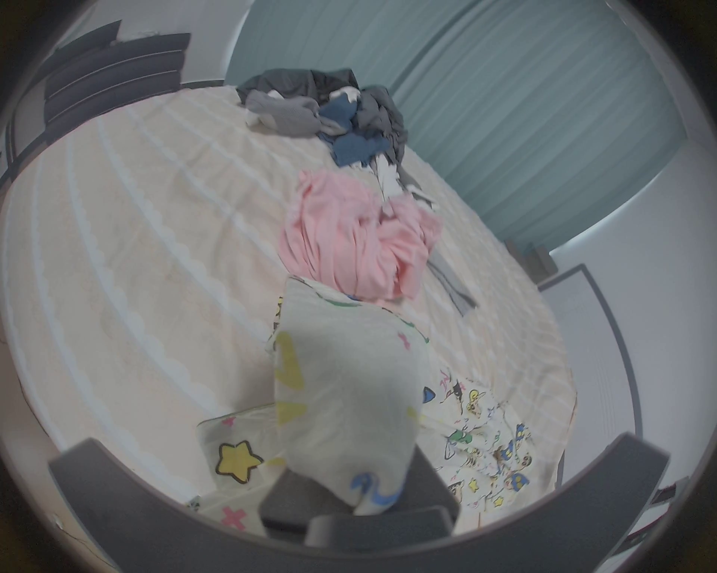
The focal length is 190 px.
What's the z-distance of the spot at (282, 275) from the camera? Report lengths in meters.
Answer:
0.207 m
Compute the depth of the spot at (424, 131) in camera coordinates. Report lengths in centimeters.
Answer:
102.9 cm
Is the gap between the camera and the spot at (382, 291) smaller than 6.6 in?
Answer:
No
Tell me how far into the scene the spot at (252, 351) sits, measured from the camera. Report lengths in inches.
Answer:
6.1 in
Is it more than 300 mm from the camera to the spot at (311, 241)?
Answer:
No
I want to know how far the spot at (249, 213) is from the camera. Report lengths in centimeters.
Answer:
21.6 cm
